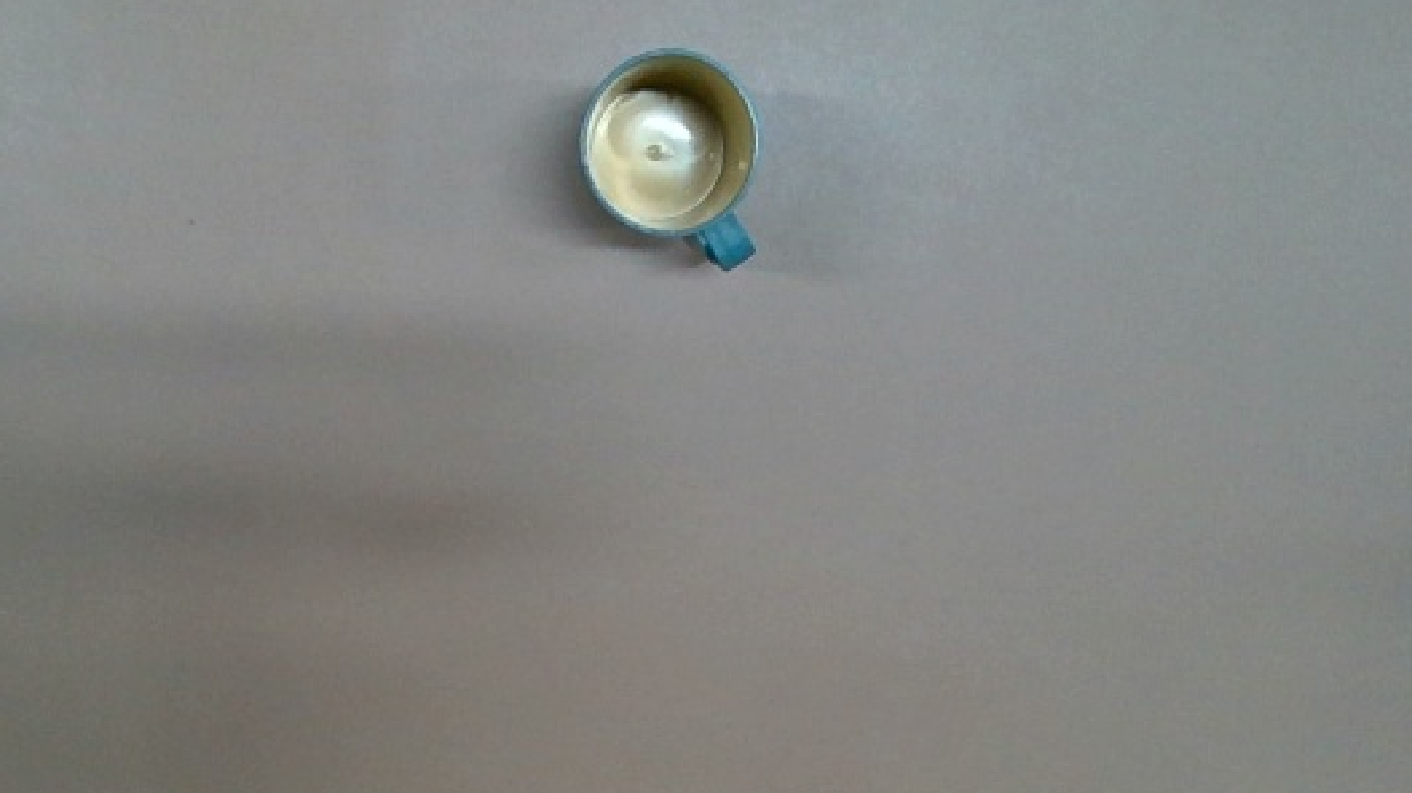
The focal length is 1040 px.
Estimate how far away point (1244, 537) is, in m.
0.60
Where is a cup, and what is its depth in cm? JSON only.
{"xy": [671, 121], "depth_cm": 55.5}
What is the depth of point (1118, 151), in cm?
55.2
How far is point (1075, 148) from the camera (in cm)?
55.3
